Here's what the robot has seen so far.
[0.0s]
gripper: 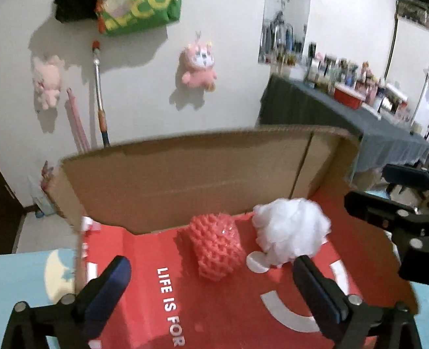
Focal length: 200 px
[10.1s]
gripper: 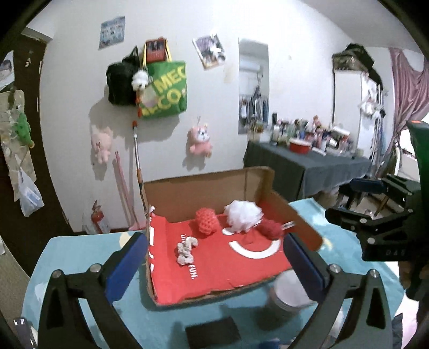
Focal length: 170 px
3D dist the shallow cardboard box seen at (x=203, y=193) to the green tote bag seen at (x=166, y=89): 29.9 inches.
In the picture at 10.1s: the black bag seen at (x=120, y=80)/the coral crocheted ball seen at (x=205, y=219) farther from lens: The black bag.
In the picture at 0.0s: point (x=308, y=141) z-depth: 10.1 inches.
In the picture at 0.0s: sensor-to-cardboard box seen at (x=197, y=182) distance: 9.9 inches.
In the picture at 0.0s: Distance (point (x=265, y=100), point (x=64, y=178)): 46.3 inches.
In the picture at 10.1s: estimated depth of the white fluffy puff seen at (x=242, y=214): 15.9 inches.
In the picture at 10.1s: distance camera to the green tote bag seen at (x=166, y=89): 32.6 inches.
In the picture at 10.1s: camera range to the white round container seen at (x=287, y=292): 5.9 inches.
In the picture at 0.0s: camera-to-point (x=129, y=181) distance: 8.6 inches.
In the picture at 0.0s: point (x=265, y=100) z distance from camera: 45.2 inches.
